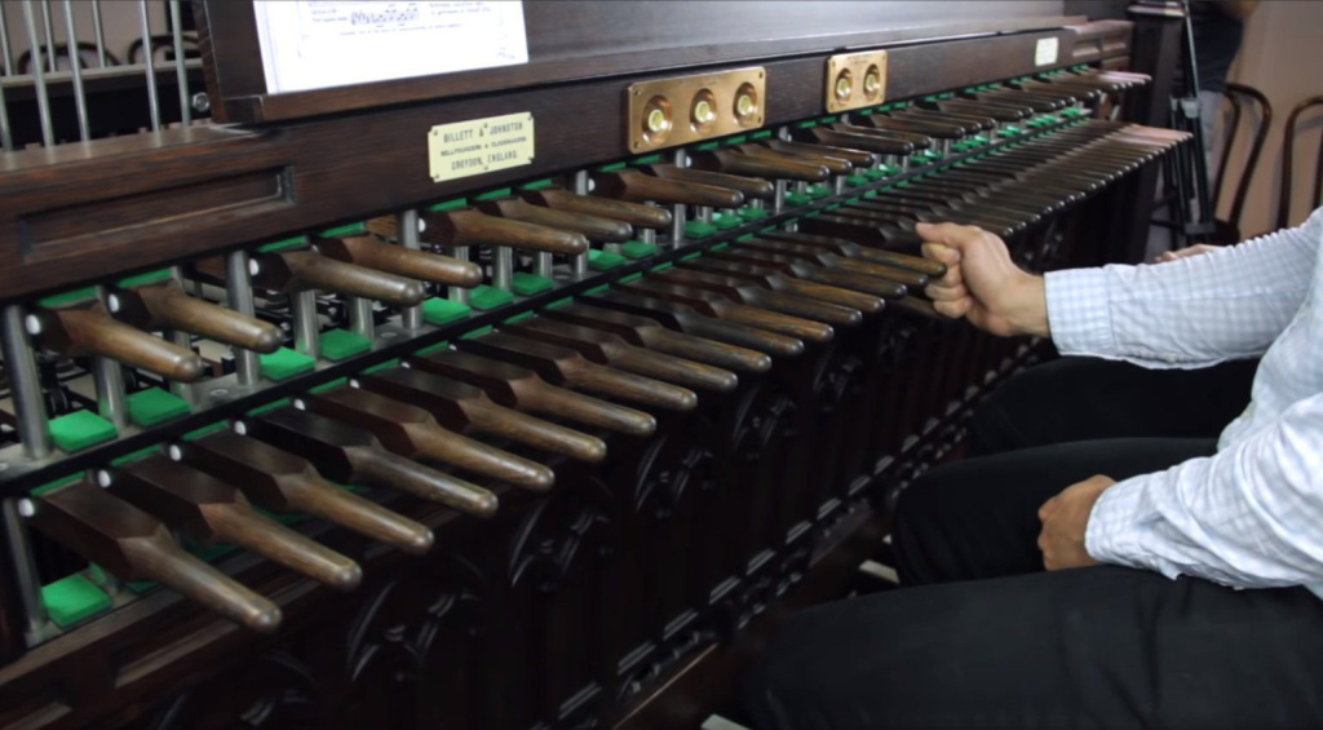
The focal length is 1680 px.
- quick q: the wooden baton key at pixel <363, 459> under 150 centimetres from the cam?
- Yep
- How much distance lies between the wooden baton key at pixel <363, 459> and the wooden key handle at pixel <144, 552>, point to point (cm)?
- 14.5 centimetres
- please estimate depth for the brass plate at pixel <695, 107>
[cm]
- 138.2 centimetres
